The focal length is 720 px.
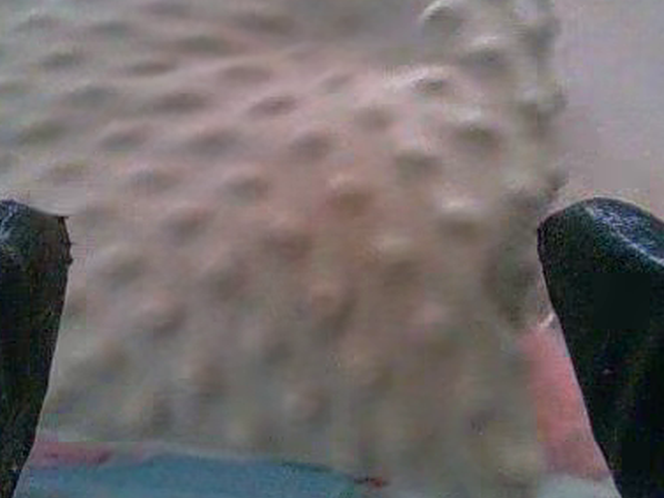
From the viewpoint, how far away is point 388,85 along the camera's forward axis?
0.17 m

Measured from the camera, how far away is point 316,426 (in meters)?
0.15

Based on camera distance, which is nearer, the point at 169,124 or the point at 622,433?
the point at 622,433

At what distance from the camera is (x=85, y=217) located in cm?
16.0

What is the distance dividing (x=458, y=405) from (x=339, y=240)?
0.134 ft

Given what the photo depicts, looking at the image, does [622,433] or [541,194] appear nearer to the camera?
[622,433]

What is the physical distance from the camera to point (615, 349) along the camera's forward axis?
0.289ft

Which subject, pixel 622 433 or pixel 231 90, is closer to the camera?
pixel 622 433

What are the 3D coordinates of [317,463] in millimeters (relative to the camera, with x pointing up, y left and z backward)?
(-44, 3, -154)

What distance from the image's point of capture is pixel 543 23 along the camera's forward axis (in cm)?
19.2

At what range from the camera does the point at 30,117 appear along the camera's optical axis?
17.6 cm

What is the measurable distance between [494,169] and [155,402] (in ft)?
0.29

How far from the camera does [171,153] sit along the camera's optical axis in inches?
6.54

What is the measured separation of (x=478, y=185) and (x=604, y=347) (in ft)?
0.23

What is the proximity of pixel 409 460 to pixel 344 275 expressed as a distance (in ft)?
0.13

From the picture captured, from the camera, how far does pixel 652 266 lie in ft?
0.27

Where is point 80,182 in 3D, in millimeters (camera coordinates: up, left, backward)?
(16, 60, -165)

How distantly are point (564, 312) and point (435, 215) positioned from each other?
0.05 metres

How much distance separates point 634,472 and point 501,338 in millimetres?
69

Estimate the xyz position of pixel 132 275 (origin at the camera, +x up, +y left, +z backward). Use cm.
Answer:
(-0.6, 4.3, -15.5)

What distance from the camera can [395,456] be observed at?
15.2 cm
